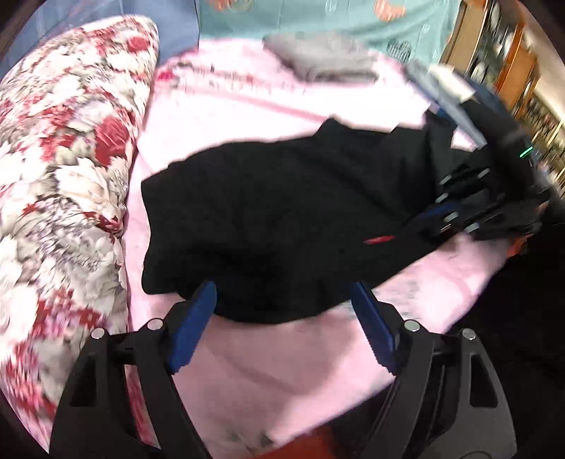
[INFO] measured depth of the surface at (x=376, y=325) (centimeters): 7.7
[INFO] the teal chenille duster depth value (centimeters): No teal chenille duster in this image
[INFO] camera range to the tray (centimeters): Not found
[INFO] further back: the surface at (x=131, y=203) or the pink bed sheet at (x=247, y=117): pink bed sheet at (x=247, y=117)
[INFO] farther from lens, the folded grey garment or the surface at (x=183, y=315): folded grey garment
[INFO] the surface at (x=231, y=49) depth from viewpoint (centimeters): 43.1
